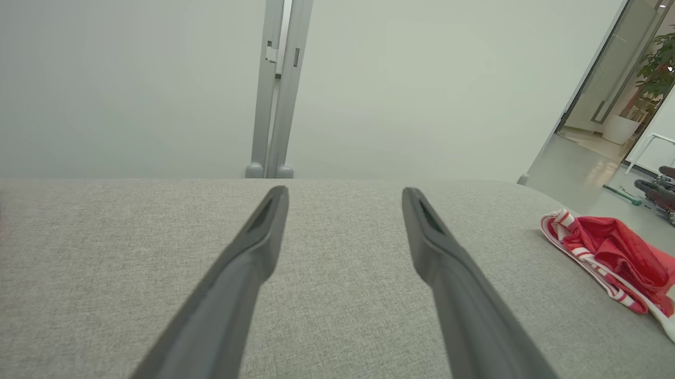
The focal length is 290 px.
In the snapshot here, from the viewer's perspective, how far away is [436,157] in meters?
0.862

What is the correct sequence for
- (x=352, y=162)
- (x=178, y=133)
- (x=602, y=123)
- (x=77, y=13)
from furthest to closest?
(x=602, y=123) > (x=352, y=162) > (x=178, y=133) > (x=77, y=13)

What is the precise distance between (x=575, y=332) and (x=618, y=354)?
4.0cm

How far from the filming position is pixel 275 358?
170 mm

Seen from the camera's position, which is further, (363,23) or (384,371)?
(363,23)

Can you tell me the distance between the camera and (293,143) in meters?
0.664

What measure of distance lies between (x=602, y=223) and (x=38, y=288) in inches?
21.48

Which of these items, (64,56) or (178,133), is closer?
(64,56)

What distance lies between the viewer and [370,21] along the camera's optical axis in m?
0.576

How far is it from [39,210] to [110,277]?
0.115m

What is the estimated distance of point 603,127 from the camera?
377.1 centimetres

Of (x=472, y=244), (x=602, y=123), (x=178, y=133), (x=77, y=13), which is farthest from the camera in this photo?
(x=602, y=123)

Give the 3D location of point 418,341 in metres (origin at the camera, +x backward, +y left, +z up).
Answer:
(-0.201, -0.057, -0.107)

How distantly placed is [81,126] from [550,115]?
1.298 m

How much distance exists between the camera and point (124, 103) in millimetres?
500

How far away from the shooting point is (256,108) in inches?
23.41

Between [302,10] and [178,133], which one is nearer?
[302,10]

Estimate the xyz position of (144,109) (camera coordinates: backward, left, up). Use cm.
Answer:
(-51.8, 36.2, 15.0)

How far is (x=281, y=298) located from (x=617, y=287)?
37.3 centimetres

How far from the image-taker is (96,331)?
15.8 centimetres

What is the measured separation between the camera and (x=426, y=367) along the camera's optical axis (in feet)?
0.612

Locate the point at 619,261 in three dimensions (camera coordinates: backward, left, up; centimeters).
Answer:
(-30.9, -31.8, -8.2)

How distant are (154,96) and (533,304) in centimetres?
64.3
